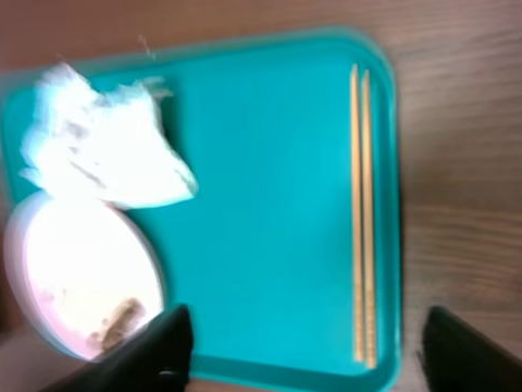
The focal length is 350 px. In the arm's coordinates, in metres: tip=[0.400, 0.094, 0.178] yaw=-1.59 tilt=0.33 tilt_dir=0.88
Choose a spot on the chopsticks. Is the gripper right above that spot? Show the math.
Chopsticks: pixel (363, 207)
Going straight down, the gripper lands at: (370, 187)
Gap right in the image: about -0.005 m
Gap up in the image: about -0.016 m
Image right, in the arm's axes = (cos(yaw), sin(yaw)) = (cos(-1.59), sin(-1.59)) = (-0.019, -1.000)
Image up, in the arm's axes = (-sin(yaw), cos(yaw)) = (1.000, -0.019)
Move = gap right * image right + gap up * image up = -0.005 * (-0.019, -1.000) + (-0.016) * (1.000, -0.019) = (-0.016, 0.005) m
New position = tip + move = (0.400, 0.094) + (-0.016, 0.005) = (0.384, 0.099) m
Length of the move = sqrt((-0.016)^2 + 0.005^2) = 0.017 m
Lined up (within 0.02 m)? 0.017 < 0.02, so yes
